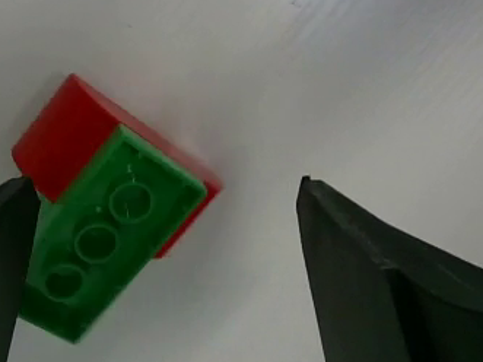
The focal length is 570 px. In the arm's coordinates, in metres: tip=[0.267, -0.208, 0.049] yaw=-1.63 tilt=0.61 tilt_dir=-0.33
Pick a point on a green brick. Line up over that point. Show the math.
Green brick: at (132, 194)
Where the gripper would land: (158, 173)
Gap right in the image ≈ -0.008 m
Gap up in the image ≈ -0.005 m
Image right, in the arm's axes = (cos(yaw), sin(yaw)) = (cos(-1.63), sin(-1.63)) = (-0.059, -0.998)
Image up, in the arm's axes = (-sin(yaw), cos(yaw)) = (0.998, -0.059)
Move = gap right × image right + gap up × image up = -0.008 × (-0.059, -0.998) + (-0.005) × (0.998, -0.059) = (-0.005, 0.008) m
Target = tip + move = (0.267, -0.208) + (-0.005, 0.008) = (0.262, -0.200) m
Length of the move = √((-0.005)² + 0.008²) = 0.009 m
Lined up before moving (within 0.02 m)? 0.009 < 0.02, so yes
